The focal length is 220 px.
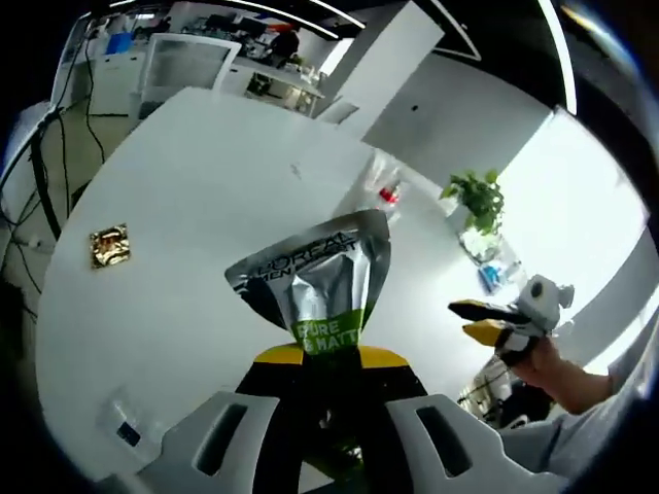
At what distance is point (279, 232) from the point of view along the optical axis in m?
0.350

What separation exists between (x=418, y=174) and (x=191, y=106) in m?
1.410

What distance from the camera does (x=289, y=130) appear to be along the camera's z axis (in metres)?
0.684

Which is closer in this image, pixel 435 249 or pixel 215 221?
pixel 215 221

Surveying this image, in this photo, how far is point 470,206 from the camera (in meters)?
0.929

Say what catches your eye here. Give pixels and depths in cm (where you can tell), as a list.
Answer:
- tube (321, 288): 11.4 cm
- white table (195, 205): 28.8 cm
- small gold packet (109, 246)

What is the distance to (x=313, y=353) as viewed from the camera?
0.347 ft

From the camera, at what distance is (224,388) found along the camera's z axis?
0.168 meters

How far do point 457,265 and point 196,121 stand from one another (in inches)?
37.72

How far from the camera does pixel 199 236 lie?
0.262 meters

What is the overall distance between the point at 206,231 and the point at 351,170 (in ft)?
1.811

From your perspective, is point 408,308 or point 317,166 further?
point 317,166

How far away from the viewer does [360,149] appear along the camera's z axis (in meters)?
0.968

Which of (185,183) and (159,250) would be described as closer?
(159,250)

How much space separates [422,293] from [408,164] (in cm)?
295.3

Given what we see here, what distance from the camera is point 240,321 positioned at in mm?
226

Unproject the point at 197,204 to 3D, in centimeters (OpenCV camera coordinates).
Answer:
(-21.4, -6.7, 29.2)

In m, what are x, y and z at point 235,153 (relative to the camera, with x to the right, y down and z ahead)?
(-0.222, -0.210, 0.427)
